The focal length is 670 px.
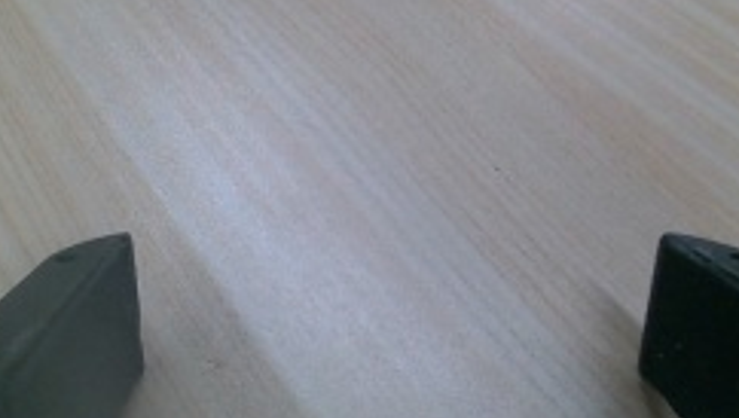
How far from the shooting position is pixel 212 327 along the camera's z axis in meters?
0.11

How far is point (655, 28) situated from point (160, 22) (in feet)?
0.34

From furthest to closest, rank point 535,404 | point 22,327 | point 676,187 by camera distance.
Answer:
point 676,187 > point 535,404 > point 22,327

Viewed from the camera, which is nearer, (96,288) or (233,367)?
(96,288)

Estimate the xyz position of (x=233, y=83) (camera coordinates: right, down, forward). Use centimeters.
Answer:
(-2.7, -2.5, 13.2)

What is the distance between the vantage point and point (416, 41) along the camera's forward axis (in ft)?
0.46

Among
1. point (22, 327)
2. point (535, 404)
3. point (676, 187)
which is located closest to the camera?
point (22, 327)

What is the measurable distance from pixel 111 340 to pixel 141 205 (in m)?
0.04

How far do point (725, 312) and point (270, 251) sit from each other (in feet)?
0.22

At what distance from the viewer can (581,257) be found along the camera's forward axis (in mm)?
115

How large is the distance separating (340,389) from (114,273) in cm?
3.9

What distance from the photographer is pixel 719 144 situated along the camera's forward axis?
0.13m

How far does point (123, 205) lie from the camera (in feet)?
0.38

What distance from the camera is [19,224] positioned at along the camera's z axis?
0.11 m

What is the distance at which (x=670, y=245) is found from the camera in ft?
0.27

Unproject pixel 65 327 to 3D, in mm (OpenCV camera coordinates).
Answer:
(-32, 13, 68)

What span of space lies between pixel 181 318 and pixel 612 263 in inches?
2.86

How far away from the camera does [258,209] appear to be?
0.385 feet

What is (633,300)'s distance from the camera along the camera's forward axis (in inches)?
4.39

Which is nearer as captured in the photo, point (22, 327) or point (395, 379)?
point (22, 327)

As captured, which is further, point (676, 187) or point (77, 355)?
point (676, 187)

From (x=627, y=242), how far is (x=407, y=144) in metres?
0.04

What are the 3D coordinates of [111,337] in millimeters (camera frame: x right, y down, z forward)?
(-32, 16, 80)
